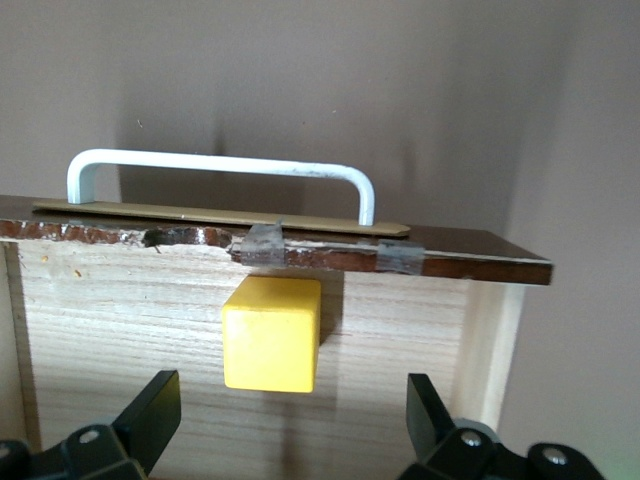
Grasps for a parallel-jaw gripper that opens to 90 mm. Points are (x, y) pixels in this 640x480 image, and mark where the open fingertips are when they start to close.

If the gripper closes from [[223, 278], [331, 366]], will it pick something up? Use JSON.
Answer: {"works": true}

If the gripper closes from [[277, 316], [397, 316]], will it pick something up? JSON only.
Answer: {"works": false, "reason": "finger_hits_object"}

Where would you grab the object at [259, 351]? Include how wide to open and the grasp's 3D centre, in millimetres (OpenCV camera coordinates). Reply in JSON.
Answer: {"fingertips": [[218, 321], [335, 328]], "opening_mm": 71, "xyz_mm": [-28, 50, 233]}

